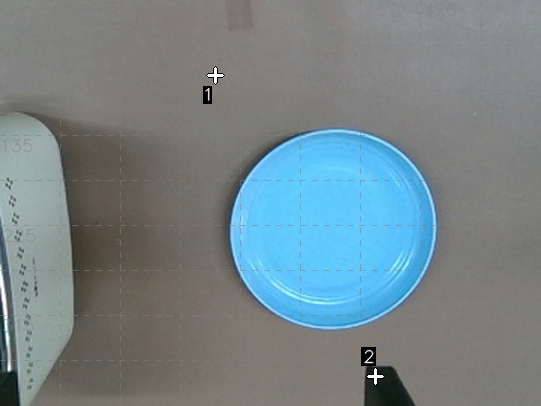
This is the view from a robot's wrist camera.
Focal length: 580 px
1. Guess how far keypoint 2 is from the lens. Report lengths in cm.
Approximately 15.1 centimetres.
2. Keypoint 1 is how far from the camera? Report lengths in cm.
Approximately 54.7 centimetres.
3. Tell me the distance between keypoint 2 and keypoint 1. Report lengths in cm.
Approximately 43.6 centimetres.
